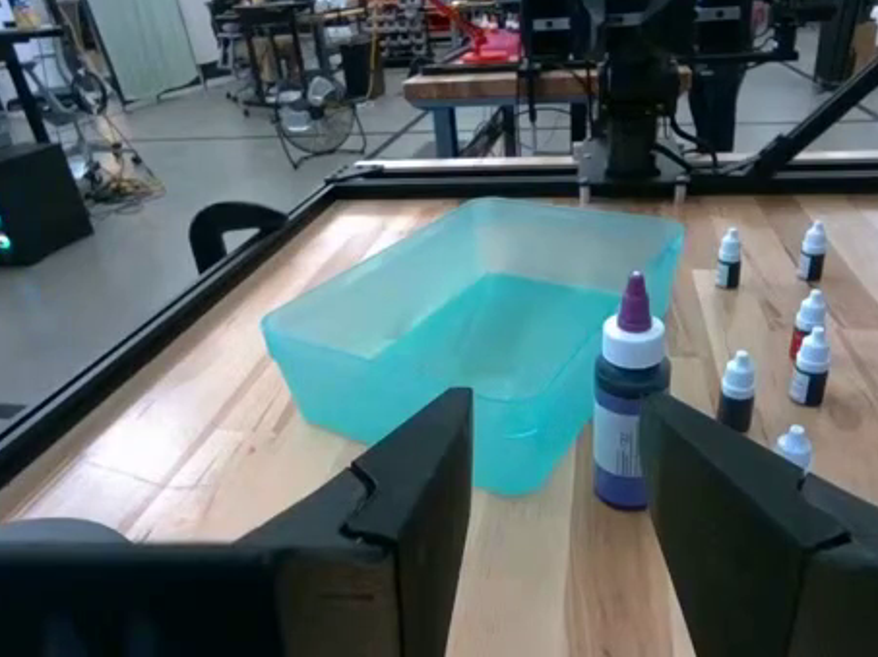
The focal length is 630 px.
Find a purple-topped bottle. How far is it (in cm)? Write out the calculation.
Pixel: (632, 365)
Endpoints: (596, 389), (656, 391)
Span in the image = √((656 − 596)² + (391 − 389)²) = 60 px
Real span ≈ 2.6 cm
Distance from the camera = focal length × real span / span in the image = 630 × 2.6 / 60 = 27.3 cm
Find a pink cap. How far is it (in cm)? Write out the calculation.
Pixel: (636, 311)
Endpoints: (634, 272), (634, 332)
Span in the image = 332 − 272 = 60 px
Real span ≈ 2.6 cm
Distance from the camera = focal length × real span / span in the image = 630 × 2.6 / 60 = 27.3 cm
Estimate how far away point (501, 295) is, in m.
0.532
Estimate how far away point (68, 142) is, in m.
4.186
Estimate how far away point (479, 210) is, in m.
0.550
